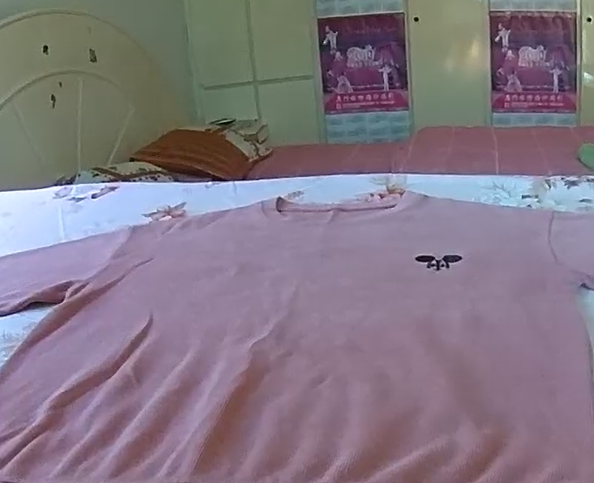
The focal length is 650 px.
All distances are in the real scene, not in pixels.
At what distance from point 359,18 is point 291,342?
2.48 metres

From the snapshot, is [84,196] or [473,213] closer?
[473,213]

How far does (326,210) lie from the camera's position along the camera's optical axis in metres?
0.67

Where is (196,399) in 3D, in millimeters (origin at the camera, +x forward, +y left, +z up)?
(366, 60, -89)

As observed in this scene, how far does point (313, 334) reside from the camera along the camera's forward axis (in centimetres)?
42.3

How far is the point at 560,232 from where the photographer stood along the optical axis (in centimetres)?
53.6

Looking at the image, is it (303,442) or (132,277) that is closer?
(303,442)

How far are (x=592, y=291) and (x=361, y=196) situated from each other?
325mm

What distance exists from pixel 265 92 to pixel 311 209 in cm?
225.9

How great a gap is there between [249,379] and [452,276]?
0.18 meters

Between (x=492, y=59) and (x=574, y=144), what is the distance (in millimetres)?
817

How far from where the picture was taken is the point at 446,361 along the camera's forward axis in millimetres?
367

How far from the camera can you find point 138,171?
6.103 feet

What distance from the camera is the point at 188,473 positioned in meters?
0.30

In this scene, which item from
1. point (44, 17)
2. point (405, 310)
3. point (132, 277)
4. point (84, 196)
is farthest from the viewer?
point (44, 17)

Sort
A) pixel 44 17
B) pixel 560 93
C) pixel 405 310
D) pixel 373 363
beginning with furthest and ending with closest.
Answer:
pixel 560 93
pixel 44 17
pixel 405 310
pixel 373 363

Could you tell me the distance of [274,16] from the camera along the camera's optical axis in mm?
2732

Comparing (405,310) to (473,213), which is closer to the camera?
(405,310)

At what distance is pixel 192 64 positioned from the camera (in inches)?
112.75

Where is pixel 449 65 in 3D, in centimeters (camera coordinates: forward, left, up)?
(264.3, -61.8, 76.4)

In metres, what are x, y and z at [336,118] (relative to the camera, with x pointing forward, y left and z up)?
(2.817, -0.158, 0.542)

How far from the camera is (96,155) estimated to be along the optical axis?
2.09 m

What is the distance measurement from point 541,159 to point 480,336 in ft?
5.01
